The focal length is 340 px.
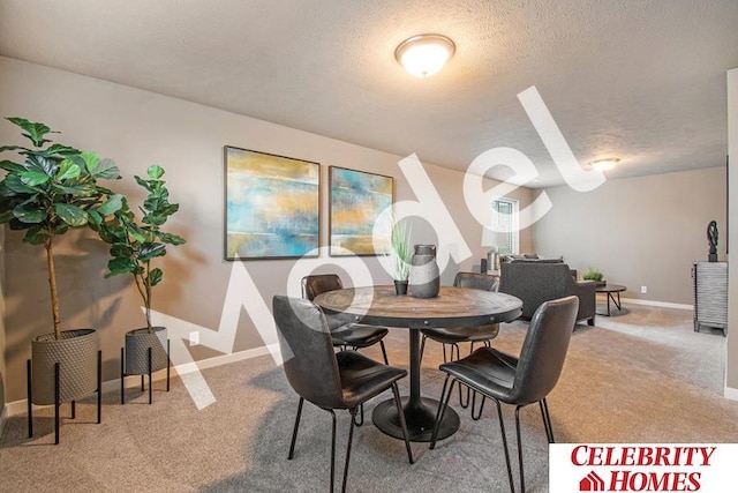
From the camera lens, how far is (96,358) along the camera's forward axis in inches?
86.4

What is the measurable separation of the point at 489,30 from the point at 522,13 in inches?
7.4

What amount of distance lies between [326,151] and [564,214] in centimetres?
564

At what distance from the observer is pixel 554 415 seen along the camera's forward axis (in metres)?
2.21

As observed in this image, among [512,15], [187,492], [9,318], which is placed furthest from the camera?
[9,318]

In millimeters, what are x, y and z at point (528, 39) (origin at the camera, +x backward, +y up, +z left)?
(-2035, 1222, -946)

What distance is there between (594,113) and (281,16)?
2898mm

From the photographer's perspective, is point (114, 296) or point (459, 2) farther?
point (114, 296)

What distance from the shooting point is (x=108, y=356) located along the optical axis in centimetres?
259

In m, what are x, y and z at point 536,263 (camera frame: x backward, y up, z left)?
(-4.38, -0.22, -2.14)

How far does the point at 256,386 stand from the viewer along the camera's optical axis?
268 cm

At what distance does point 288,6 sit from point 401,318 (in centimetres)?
168

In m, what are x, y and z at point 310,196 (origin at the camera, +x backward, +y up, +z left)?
(-3.73, 0.54, 0.63)

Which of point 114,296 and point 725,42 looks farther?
point 114,296

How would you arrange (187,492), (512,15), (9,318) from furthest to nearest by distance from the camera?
(9,318) → (512,15) → (187,492)

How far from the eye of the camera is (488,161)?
16.8 ft

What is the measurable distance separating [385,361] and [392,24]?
243 cm

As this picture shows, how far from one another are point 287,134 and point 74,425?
287 cm

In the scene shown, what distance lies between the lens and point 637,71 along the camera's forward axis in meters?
2.40

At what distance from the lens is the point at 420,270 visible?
2.11 metres

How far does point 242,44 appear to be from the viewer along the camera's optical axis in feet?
6.95

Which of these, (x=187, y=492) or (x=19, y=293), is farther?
(x=19, y=293)

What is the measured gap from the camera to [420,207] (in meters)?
5.16
